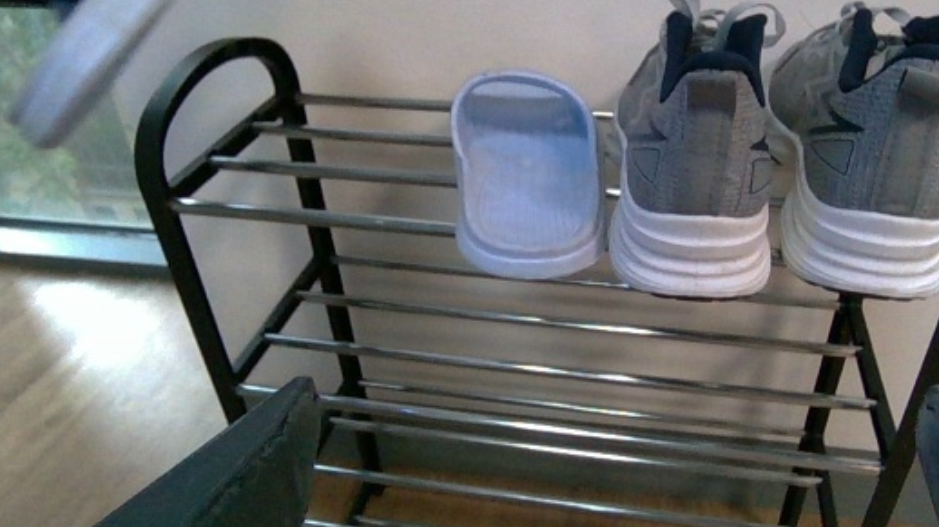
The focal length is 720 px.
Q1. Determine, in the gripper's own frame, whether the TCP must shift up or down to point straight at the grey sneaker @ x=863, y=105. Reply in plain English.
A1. For pointing at the grey sneaker @ x=863, y=105, the required vertical shift in the gripper's own frame is down.

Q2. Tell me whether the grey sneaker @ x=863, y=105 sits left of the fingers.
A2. no

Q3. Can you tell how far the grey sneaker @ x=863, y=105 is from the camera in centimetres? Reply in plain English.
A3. Seen from the camera, the grey sneaker @ x=863, y=105 lies at a depth of 31.9 cm.

